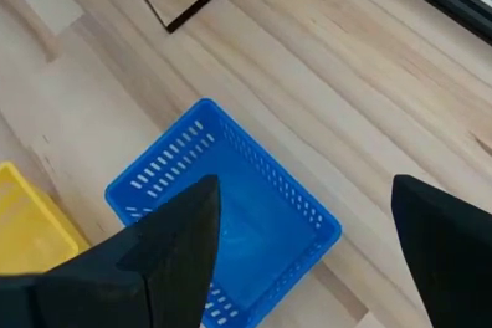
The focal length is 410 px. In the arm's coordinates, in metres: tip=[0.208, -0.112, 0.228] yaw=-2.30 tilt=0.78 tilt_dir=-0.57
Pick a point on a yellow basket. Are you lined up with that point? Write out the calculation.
Yellow basket: at (5, 234)
Going straight down, the gripper lands at: (331, 251)
Error right in the picture ≈ -0.297 m
Error up in the picture ≈ 0.022 m
Picture right, in the arm's axes = (cos(yaw), sin(yaw)) = (cos(-2.30), sin(-2.30)) = (-0.666, -0.746)
Picture up, in the arm's axes = (-sin(yaw), cos(yaw)) = (0.746, -0.666)
Move = error right * picture right + error up * picture up = -0.297 * (-0.666, -0.746) + 0.022 * (0.746, -0.666) = (0.214, 0.207) m
Target = tip + move = (0.208, -0.112) + (0.214, 0.207) = (0.422, 0.095) m
Distance to move = sqrt(0.214^2 + 0.207^2) = 0.298 m
Lined up (within 0.02 m)? 0.298 >= 0.02, so no
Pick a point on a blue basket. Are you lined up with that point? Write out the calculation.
Blue basket: at (281, 230)
Going straight down, the gripper lands at: (331, 251)
Error right in the picture ≈ -0.043 m
Error up in the picture ≈ 0.022 m
Picture right, in the arm's axes = (cos(yaw), sin(yaw)) = (cos(-2.30), sin(-2.30)) = (-0.666, -0.746)
Picture up, in the arm's axes = (-sin(yaw), cos(yaw)) = (0.746, -0.666)
Move = error right * picture right + error up * picture up = -0.043 * (-0.666, -0.746) + 0.022 * (0.746, -0.666) = (0.045, 0.017) m
Target = tip + move = (0.208, -0.112) + (0.045, 0.017) = (0.253, -0.095) m
Distance to move = sqrt(0.045^2 + 0.017^2) = 0.048 m
Lined up (within 0.02 m)? 0.048 >= 0.02, so no
